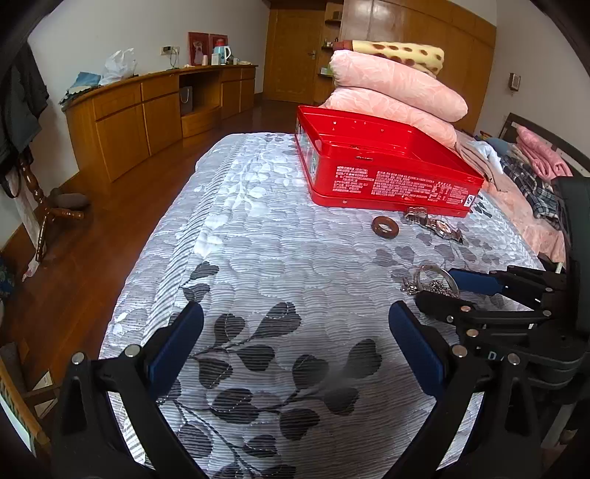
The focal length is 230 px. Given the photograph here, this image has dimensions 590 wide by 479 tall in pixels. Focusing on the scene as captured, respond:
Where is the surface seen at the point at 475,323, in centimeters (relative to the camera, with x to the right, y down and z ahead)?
(10.7, 4.9, 9.8)

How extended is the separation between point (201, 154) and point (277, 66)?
9.901 ft

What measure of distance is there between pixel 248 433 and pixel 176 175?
1422 millimetres

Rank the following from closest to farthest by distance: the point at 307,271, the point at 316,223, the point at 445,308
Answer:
1. the point at 445,308
2. the point at 307,271
3. the point at 316,223

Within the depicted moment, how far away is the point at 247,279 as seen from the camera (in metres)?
0.162

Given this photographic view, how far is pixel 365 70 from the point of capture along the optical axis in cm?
72.4

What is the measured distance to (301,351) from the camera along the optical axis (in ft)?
0.417

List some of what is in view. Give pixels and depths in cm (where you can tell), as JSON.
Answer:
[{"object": "brown ring", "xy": [384, 227]}, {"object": "wooden cabinet", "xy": [148, 114], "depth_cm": 110.3}, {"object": "silver wristwatch", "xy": [435, 224], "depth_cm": 23.6}, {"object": "grey leaf-patterned bedspread", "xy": [258, 258], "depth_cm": 17.9}]

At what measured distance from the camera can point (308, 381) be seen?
11.3cm

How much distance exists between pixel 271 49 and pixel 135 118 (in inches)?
128.68

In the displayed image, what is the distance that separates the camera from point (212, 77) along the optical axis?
1.668m

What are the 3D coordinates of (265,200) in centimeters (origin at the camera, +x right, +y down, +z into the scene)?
(-3.4, -4.4, 23.8)

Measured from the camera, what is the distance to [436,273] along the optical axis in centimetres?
18.7

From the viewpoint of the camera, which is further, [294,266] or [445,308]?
[294,266]

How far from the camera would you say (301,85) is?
3229mm

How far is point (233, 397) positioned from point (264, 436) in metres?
0.028

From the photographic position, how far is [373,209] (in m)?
0.250

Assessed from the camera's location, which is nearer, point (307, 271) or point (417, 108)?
point (307, 271)
